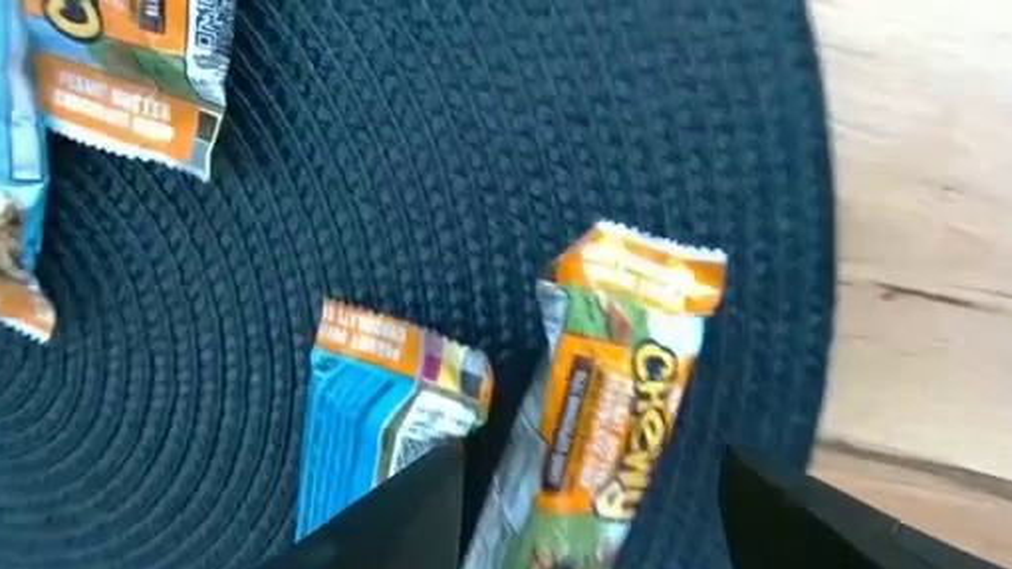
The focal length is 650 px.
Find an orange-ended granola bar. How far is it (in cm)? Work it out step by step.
Pixel: (592, 447)
Edges: (501, 462), (642, 501)
Size in the image = √((642 − 501)² + (501 − 462)²) = 146 px
Physical size ≈ 2.6 cm
Depth = focal length × physical size ÷ size in the image = 650 × 2.6 ÷ 146 = 11.6 cm
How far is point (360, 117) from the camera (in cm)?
12.4
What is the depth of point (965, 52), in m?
0.110
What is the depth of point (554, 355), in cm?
10.7
